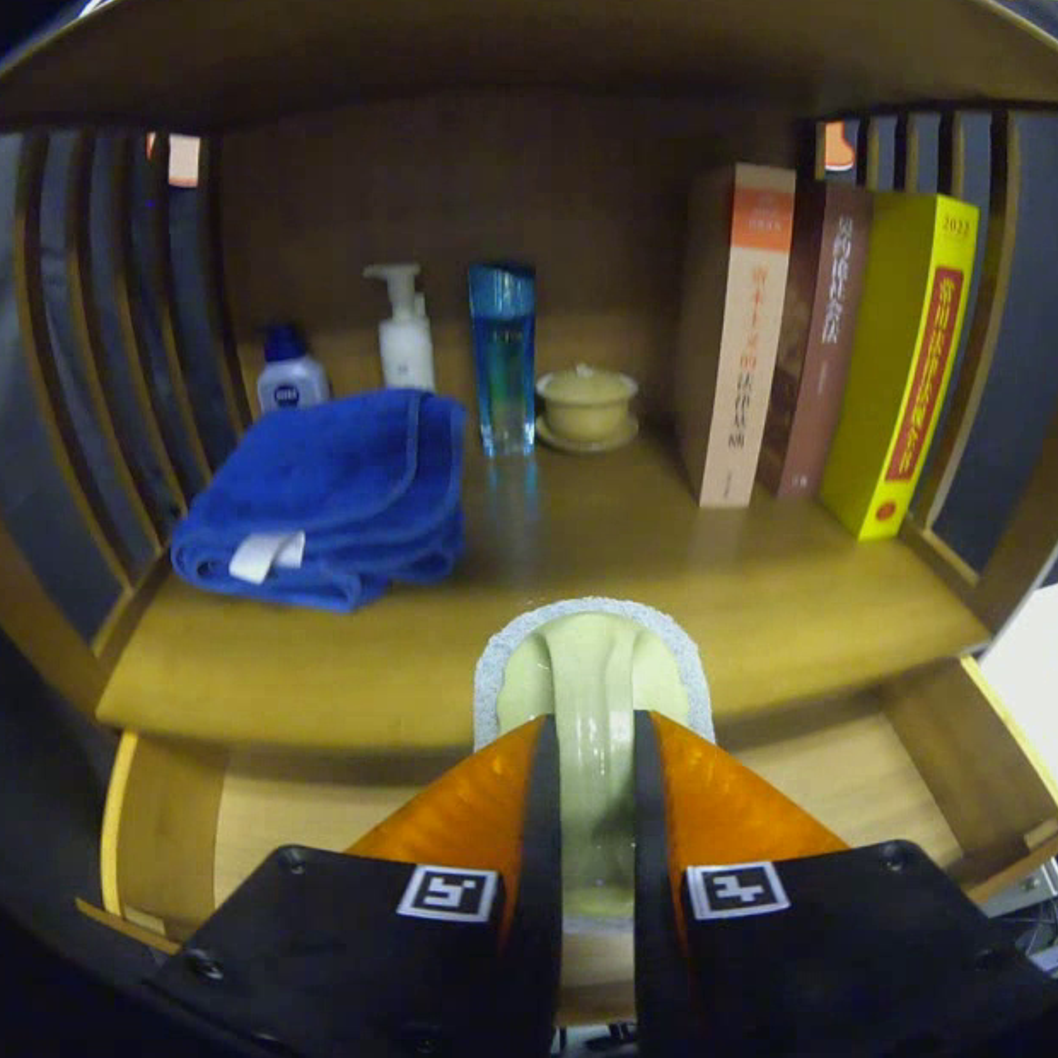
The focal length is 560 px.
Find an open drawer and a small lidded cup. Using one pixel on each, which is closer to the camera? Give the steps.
Open drawer: at (852, 770), depth ≈ 33.0 cm
Small lidded cup: at (586, 406), depth ≈ 45.9 cm
Comparison: 33.0 < 45.9
Closer: open drawer
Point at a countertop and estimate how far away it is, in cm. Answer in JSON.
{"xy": [444, 651], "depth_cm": 28.8}
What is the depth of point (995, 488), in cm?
116.1
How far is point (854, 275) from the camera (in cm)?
32.6
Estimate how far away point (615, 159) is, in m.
0.41
